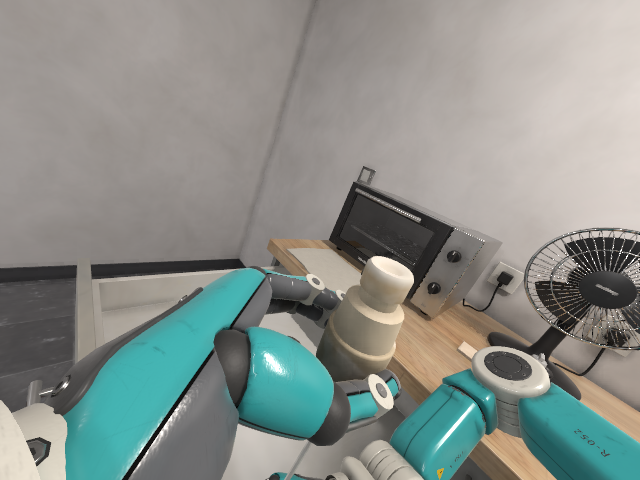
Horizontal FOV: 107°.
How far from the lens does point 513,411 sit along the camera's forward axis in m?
0.287

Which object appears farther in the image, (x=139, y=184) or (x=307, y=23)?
(x=307, y=23)

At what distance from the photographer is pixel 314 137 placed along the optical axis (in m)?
1.534

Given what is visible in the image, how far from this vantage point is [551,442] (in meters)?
0.237

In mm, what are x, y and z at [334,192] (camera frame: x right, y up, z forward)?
(86, 283, 1407)

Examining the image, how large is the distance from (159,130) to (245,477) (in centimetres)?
163.7

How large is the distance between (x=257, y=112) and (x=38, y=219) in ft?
4.478

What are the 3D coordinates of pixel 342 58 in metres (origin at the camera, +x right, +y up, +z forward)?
(0.132, 1.063, 1.385)

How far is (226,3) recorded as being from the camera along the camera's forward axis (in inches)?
50.61

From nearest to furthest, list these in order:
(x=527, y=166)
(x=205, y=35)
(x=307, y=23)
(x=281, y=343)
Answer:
(x=281, y=343), (x=527, y=166), (x=205, y=35), (x=307, y=23)

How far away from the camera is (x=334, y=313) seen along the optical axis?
4.03 inches

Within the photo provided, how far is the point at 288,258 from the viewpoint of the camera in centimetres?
69.9

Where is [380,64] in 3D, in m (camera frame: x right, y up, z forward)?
(0.310, 0.899, 1.211)

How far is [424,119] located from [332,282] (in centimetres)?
88.4

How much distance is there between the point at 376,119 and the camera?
4.006ft

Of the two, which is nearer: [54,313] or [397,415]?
[397,415]

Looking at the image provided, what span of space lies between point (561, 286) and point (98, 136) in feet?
6.414

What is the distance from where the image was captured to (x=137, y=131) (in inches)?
51.54

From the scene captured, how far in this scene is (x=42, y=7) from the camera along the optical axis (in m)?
0.946

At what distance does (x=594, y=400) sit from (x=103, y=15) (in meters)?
2.220

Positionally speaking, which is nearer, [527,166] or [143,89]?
[527,166]

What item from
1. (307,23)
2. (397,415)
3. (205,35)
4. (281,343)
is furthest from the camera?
(307,23)

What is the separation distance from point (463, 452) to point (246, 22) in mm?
1968
